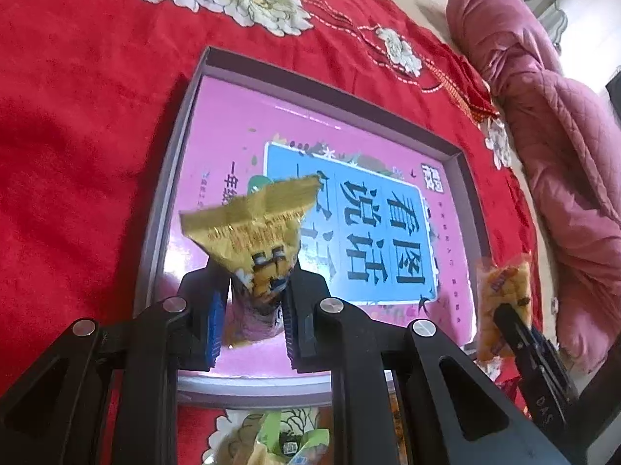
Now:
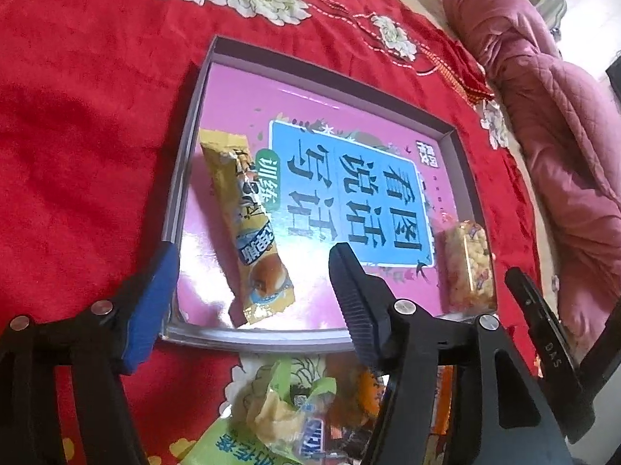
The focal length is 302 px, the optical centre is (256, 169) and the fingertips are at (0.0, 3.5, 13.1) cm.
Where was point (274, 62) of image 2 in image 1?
[272, 77]
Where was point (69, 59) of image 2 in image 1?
[48, 70]
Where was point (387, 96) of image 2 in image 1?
[391, 115]
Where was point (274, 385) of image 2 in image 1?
[262, 437]
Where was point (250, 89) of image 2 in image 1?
[245, 106]
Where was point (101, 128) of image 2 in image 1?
[77, 151]
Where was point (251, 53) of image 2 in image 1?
[247, 67]
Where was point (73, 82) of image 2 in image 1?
[51, 97]
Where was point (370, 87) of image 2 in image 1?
[374, 105]
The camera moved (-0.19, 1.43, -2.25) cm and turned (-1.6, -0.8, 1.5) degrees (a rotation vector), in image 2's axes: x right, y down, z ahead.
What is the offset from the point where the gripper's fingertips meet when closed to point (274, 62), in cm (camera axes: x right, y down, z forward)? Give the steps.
In image 1: (272, 77)
Lens distortion: small
Corrected for the turn = (272, 77) rotated by (1.6, 0.8, -1.5) degrees = (274, 67)
Shift in y = 67 − 62 = 5 px, too small to triangulate
Depth by eye ≈ 25.6 cm
Right of the camera ≈ 1.6 cm
Down from the camera ≈ -9.5 cm
Offset = (right, down, depth) − fingertips = (1.6, -9.5, 25.6) − (0.0, 3.5, 13.1) = (1.6, -13.0, 12.5) cm
Between the fingers? no
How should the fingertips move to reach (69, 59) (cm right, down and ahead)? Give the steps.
In image 1: (48, 70)
Lens distortion: too large to triangulate
Depth by eye ≈ 19.0 cm
Right of the camera ≈ -14.6 cm
Down from the camera ≈ -8.6 cm
Offset = (right, down, depth) − fingertips = (-14.6, -8.6, 19.0) − (0.0, 3.5, 13.1) = (-14.6, -12.1, 5.9) cm
Between the fingers? no
